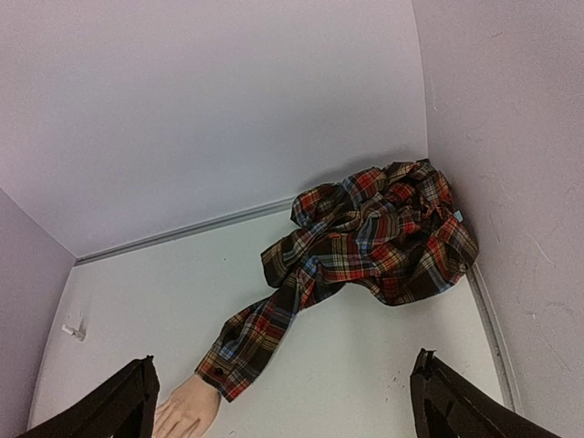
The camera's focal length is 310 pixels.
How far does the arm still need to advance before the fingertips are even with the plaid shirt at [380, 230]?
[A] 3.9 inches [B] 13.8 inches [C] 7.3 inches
B
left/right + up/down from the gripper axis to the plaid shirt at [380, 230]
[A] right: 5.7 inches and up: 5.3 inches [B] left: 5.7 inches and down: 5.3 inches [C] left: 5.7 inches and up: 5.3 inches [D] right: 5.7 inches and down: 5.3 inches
D
